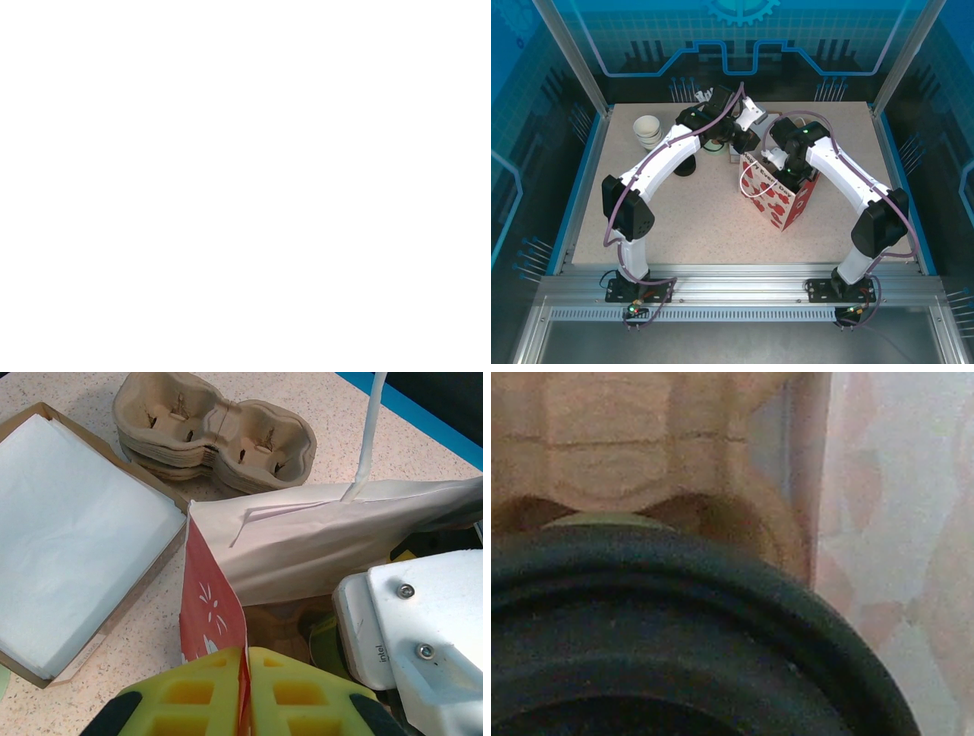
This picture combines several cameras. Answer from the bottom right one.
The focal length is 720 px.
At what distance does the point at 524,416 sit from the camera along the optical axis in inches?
7.27

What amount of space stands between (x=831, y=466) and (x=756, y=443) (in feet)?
0.102

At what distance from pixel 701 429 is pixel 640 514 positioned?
27 mm

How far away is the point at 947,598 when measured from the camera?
126 millimetres

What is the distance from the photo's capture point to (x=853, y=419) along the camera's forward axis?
0.172m

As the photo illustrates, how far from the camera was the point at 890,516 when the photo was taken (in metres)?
0.151

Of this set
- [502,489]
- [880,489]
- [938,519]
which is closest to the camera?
[938,519]

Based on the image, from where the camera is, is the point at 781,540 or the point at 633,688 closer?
the point at 633,688

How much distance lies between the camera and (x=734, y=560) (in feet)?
0.283

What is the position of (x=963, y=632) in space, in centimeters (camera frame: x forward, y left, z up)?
(12.0, -3.6, -1.3)

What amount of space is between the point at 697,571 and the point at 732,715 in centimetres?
1.9

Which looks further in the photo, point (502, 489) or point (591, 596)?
point (502, 489)

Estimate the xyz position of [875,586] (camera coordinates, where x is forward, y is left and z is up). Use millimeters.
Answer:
(157, -29, -7)

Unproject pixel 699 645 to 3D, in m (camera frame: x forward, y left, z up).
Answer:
(0.077, 0.004, -0.010)

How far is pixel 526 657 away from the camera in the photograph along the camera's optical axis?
0.071m

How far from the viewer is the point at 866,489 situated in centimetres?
16.4

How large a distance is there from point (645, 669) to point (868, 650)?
32mm

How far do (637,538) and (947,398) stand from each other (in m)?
0.068

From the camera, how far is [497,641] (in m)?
0.077

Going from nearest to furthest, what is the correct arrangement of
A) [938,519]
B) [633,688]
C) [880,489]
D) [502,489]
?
1. [633,688]
2. [938,519]
3. [880,489]
4. [502,489]

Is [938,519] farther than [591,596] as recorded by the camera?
Yes

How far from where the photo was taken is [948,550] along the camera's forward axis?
4.98 inches

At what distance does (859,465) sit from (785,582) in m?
0.086
